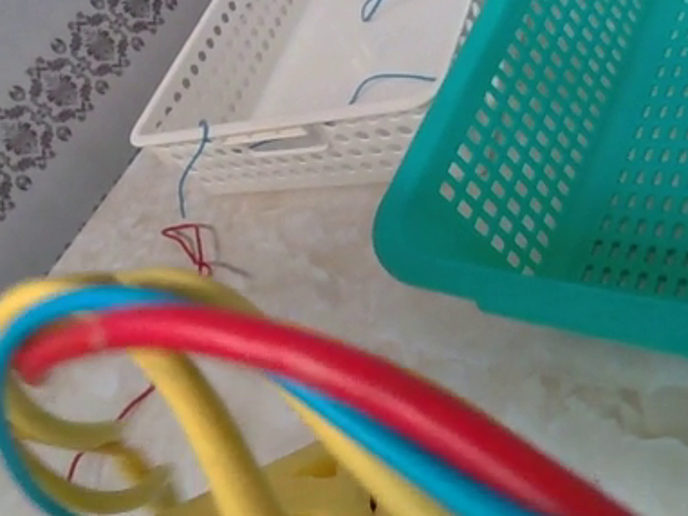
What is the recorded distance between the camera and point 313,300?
443mm

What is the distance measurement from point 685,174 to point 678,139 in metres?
0.024

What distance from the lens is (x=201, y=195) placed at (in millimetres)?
571

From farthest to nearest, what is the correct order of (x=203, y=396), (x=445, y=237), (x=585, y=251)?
(x=585, y=251)
(x=445, y=237)
(x=203, y=396)

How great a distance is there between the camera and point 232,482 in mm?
72

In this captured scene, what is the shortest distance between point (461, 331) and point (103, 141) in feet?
1.569

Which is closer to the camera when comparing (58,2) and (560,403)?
(560,403)

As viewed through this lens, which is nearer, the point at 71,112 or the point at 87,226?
the point at 87,226

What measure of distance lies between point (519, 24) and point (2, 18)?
490 mm

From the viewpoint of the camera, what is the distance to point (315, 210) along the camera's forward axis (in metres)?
0.489

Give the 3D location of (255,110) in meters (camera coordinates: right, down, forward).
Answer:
(-0.074, -0.124, 0.595)

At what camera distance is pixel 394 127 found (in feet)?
1.295

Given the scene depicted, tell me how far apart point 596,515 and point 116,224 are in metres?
0.595

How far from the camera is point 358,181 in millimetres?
467

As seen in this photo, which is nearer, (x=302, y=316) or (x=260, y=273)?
(x=302, y=316)

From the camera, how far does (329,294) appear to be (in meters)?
0.437

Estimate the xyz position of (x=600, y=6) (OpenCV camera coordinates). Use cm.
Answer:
(14.4, -14.1, 38.2)

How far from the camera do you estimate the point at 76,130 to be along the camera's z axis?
2.263 feet

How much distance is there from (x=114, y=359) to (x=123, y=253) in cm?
10.4

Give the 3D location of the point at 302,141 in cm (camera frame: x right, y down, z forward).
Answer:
(-2.5, -7.3, 43.8)

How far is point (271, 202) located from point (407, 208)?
0.787ft

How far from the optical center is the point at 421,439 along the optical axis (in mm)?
66

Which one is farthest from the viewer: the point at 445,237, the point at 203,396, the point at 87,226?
the point at 87,226
